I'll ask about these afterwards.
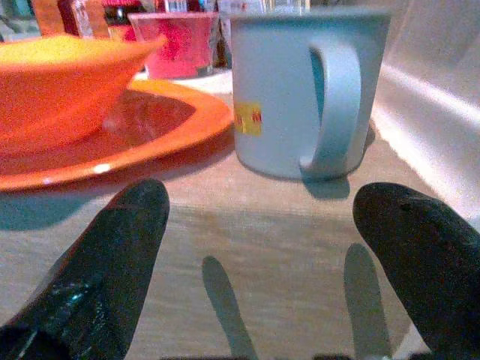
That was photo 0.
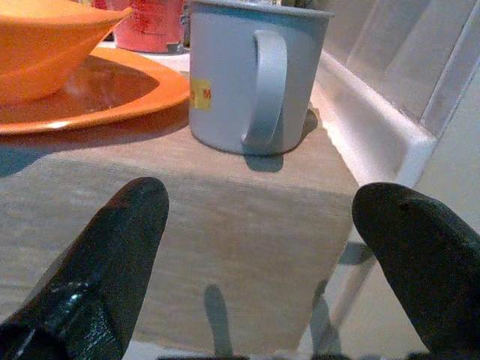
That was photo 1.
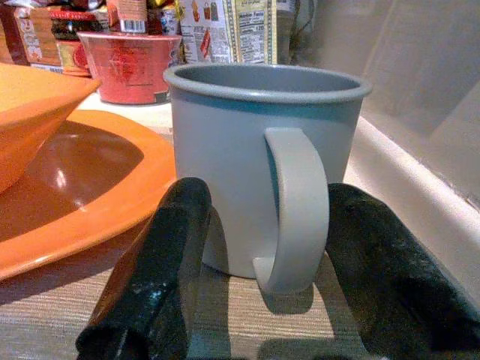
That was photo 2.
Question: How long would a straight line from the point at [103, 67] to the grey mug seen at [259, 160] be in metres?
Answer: 0.355

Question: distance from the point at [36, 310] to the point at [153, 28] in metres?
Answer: 0.429

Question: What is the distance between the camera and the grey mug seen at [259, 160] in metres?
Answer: 0.097

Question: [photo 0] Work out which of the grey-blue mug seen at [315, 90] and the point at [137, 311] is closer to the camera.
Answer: point at [137, 311]

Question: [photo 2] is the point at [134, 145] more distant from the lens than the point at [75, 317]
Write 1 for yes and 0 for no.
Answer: 1

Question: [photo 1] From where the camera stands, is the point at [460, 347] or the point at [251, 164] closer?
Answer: point at [460, 347]

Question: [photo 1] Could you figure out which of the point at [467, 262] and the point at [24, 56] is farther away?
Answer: point at [24, 56]

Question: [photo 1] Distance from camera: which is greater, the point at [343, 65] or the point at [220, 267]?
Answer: point at [343, 65]

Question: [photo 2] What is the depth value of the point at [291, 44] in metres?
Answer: 0.528

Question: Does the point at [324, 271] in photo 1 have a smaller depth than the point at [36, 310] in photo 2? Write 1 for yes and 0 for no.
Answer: 0

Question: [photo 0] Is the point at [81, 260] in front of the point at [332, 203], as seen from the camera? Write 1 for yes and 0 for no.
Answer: 1

